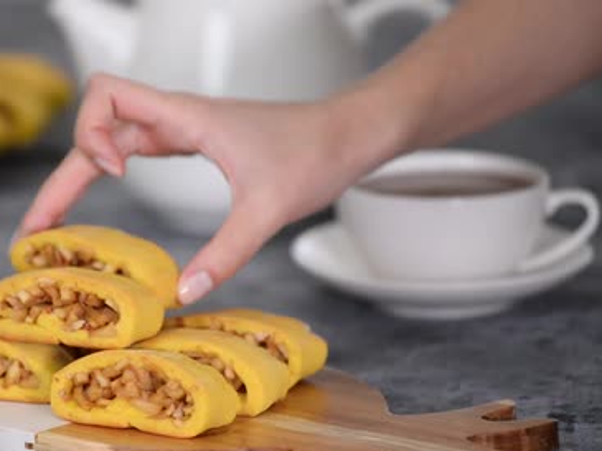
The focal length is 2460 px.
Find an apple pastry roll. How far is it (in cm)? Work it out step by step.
Position in the image: (144, 394)
Edges: (51, 385), (238, 402)
Size in the image = √((238 - 51)² + (402 - 385)²) = 188 px
Actual size ≈ 7.9 cm
Depth = focal length × actual size / size in the image = 2460 × 7.9 / 188 = 103.4 cm
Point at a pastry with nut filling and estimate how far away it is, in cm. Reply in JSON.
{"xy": [70, 309], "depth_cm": 107.7}
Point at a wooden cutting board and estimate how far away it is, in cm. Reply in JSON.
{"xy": [266, 443], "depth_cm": 103.4}
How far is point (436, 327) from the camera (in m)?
1.238
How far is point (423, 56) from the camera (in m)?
1.145
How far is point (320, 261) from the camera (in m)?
1.285
